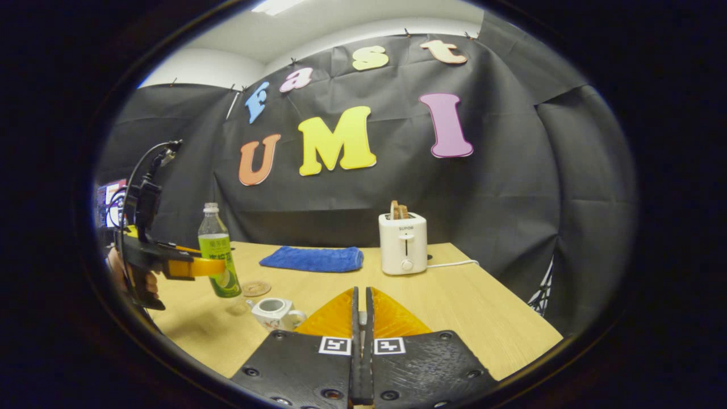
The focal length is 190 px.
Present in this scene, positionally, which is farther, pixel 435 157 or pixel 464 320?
pixel 435 157

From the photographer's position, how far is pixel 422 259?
0.44m

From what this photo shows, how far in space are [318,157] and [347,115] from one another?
0.25 m

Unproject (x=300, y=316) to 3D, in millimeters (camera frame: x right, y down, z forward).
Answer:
(-100, 187, 217)

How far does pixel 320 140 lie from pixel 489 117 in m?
0.72

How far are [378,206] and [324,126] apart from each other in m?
0.47

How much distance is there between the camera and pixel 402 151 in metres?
0.61

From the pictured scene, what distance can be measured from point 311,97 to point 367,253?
0.88 meters

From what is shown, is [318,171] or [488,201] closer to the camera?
[488,201]

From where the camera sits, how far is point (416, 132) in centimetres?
58.5

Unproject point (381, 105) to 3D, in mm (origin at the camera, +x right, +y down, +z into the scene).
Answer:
(69, -489, 631)

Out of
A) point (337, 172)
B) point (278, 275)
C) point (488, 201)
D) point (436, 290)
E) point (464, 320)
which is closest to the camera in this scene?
point (464, 320)

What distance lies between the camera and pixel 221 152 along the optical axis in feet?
2.94

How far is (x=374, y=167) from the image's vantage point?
0.66m

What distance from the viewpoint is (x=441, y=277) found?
0.40 metres

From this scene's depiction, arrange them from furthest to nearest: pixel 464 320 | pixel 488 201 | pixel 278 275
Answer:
pixel 488 201 > pixel 278 275 > pixel 464 320

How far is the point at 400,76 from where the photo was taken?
59.6cm

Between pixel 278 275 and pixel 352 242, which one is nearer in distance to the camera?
pixel 278 275

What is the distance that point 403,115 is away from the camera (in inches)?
23.78

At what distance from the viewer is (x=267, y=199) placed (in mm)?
797

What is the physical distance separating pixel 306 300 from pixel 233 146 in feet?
3.80

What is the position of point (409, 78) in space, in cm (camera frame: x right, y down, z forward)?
(19.6, -66.0, 58.2)

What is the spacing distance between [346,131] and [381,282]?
25.46 inches
